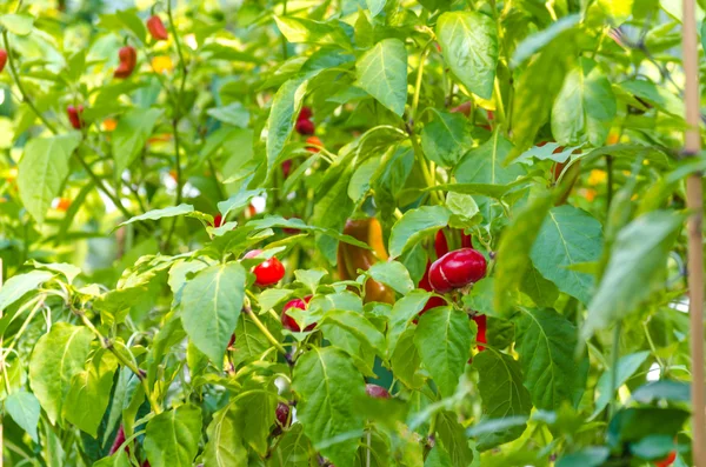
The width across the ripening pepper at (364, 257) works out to five centimetres.
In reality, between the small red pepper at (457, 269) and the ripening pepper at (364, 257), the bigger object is the ripening pepper.
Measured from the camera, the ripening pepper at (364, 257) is one hundred sixty-one centimetres away.
